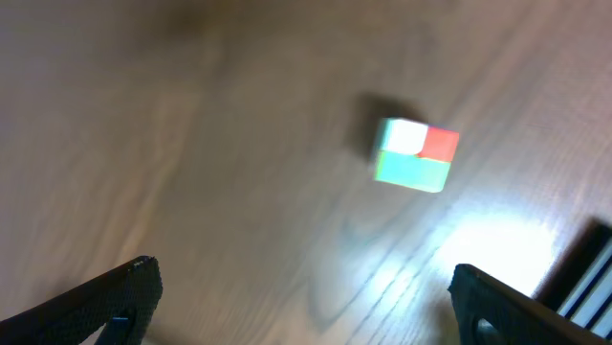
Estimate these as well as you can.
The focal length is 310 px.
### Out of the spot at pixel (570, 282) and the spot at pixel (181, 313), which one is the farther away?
the spot at pixel (181, 313)

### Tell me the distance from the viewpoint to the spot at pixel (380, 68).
28.1 cm

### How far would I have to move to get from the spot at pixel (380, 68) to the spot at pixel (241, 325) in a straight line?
30.2 cm

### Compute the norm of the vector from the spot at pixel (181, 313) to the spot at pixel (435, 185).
30.2 cm

